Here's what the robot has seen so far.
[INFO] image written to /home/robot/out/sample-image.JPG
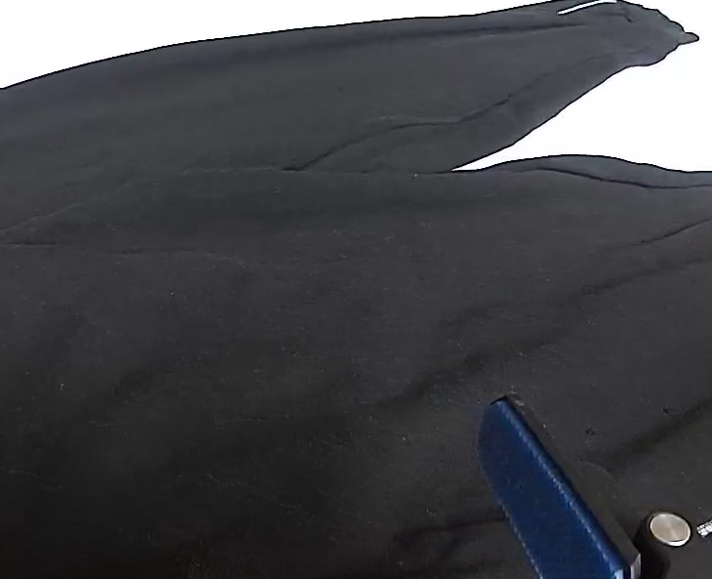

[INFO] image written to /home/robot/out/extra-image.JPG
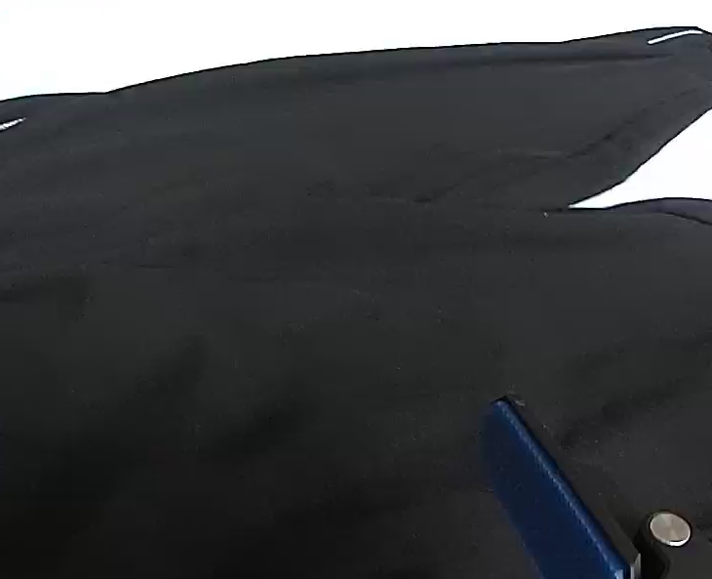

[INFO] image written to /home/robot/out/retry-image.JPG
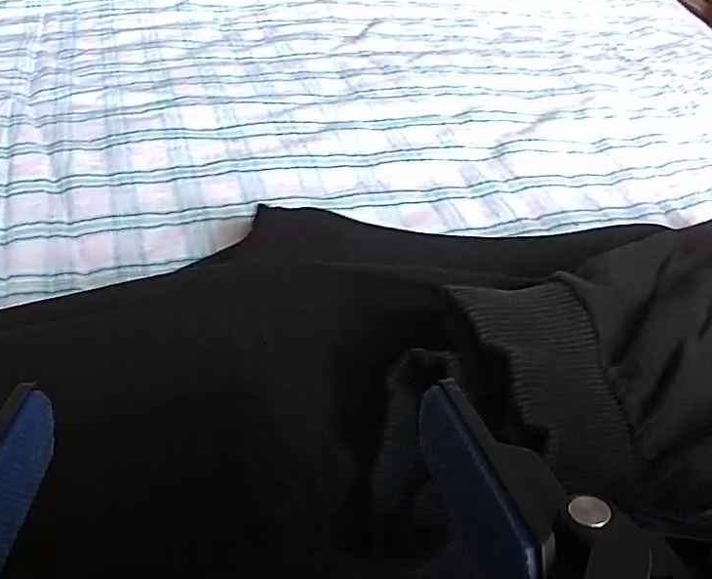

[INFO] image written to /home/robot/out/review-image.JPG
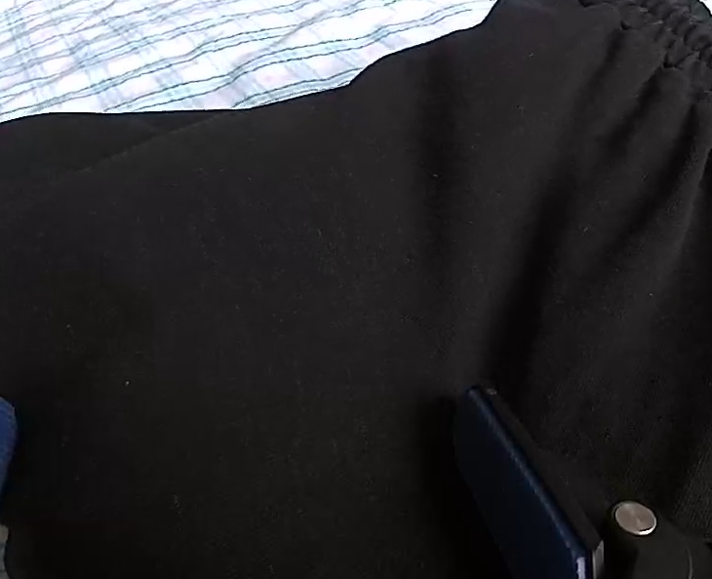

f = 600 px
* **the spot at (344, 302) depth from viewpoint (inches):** 4.8
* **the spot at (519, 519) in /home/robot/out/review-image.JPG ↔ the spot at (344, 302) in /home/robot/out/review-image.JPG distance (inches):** 2.2
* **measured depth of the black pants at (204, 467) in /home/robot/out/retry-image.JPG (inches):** 6.8
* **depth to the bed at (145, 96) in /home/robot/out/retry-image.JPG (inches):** 13.7
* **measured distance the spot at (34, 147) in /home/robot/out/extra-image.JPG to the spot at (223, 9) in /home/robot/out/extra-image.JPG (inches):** 13.5
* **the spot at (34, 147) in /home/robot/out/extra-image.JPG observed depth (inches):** 11.8
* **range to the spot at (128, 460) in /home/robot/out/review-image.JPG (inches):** 4.0
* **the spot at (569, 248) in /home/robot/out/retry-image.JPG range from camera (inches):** 11.0
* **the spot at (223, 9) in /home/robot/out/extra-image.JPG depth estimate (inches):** 22.2
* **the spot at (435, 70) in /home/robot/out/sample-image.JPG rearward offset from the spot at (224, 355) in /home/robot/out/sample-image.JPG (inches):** 8.7
